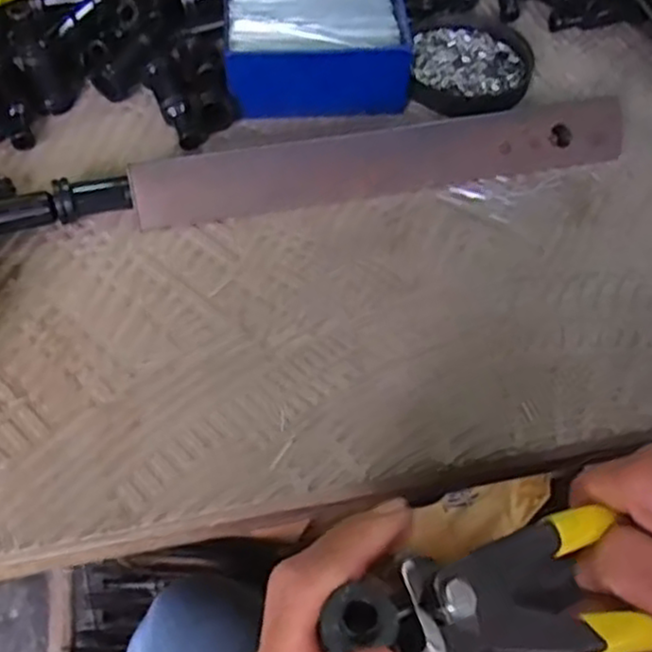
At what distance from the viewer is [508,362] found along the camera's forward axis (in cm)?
36.2

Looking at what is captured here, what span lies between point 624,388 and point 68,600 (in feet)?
2.603

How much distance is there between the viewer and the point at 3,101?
430 mm

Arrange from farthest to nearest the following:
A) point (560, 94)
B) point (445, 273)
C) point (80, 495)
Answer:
point (560, 94), point (445, 273), point (80, 495)

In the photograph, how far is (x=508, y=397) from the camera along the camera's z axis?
351 millimetres

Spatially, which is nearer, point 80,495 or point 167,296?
point 80,495

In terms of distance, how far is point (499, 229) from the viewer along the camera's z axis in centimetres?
41.3

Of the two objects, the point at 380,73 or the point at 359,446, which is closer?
the point at 359,446

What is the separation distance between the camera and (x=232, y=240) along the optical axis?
40.3 centimetres

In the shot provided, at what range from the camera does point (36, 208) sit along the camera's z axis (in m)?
0.397

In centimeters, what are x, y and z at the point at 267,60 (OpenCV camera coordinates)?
(-3.4, -15.5, 43.2)

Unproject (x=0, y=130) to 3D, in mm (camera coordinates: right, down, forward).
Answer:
(-193, -116, 437)

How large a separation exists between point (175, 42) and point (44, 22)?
0.261 feet

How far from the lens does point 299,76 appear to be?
439 millimetres

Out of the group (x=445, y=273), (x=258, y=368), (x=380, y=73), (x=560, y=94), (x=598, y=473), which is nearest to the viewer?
(x=598, y=473)

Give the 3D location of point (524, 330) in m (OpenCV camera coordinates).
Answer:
(0.101, 0.002, 0.374)

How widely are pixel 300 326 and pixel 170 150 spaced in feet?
0.495

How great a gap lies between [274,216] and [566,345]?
0.170m

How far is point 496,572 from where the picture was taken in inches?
8.04

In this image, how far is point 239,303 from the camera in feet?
1.250

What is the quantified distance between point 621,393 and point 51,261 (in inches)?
11.79

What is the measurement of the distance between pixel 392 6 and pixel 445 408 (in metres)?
0.260
